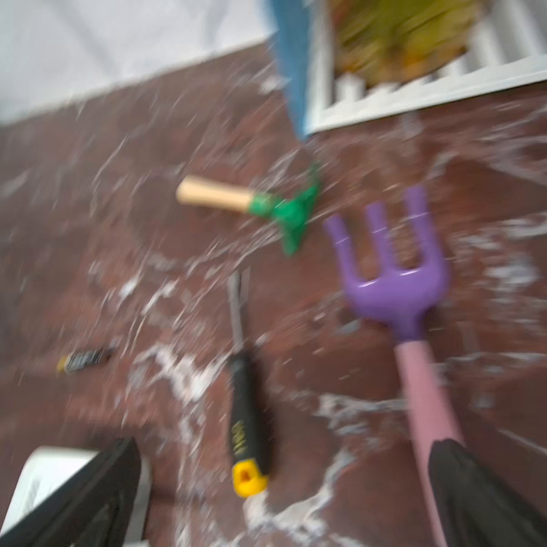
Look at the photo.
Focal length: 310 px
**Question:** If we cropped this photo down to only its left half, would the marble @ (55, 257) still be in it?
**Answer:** Yes

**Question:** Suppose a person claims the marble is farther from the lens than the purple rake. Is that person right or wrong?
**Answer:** Right

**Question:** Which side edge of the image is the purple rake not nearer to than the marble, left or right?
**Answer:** Left

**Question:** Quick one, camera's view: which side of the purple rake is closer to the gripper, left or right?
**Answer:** Left

